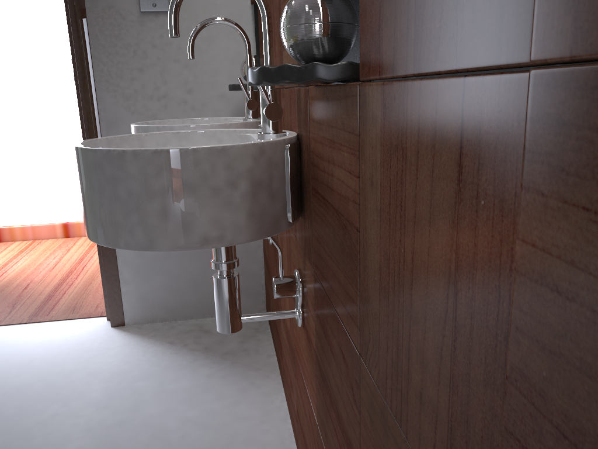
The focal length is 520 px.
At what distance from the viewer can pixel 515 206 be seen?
266 mm

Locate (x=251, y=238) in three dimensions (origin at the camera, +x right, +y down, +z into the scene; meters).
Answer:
(-0.08, 0.02, 0.88)

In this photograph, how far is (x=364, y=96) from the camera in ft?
1.74

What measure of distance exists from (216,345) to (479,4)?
1876 millimetres

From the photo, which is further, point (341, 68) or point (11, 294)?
point (11, 294)

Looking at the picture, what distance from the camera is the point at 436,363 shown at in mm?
386

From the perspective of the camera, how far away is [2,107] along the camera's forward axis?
3.38 meters

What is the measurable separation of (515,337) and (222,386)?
158 cm

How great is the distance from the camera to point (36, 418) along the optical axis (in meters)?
1.59

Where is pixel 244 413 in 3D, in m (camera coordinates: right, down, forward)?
(-0.17, 0.58, 1.58)

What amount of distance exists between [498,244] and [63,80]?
3.65 meters

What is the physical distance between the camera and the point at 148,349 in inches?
78.6

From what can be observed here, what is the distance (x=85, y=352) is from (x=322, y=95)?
166 cm

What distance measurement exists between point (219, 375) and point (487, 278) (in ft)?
5.33

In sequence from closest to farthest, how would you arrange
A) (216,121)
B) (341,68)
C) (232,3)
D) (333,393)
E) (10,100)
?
(341,68)
(333,393)
(216,121)
(232,3)
(10,100)

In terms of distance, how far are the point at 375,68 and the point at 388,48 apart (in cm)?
4

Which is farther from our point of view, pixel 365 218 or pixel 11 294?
pixel 11 294

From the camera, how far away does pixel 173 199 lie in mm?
816

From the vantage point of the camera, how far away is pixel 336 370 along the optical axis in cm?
78

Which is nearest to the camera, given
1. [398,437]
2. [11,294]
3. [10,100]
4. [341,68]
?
[398,437]

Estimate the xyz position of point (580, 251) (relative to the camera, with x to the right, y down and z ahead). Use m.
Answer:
(0.12, 0.01, 0.21)

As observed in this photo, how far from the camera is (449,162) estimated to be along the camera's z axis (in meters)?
0.34

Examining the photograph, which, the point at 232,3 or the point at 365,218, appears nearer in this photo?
the point at 365,218
